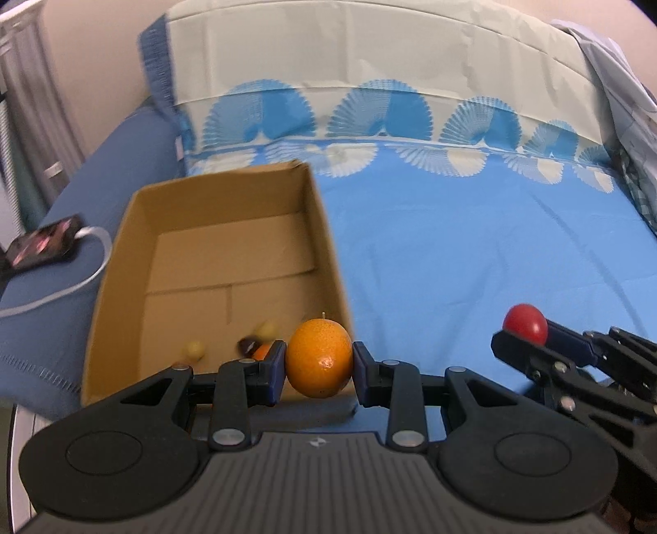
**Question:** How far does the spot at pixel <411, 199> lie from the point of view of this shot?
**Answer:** Approximately 58.1 cm

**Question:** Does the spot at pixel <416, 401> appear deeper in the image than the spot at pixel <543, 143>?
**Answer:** No

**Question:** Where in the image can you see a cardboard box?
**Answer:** <122, 263>

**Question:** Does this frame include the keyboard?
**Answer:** No

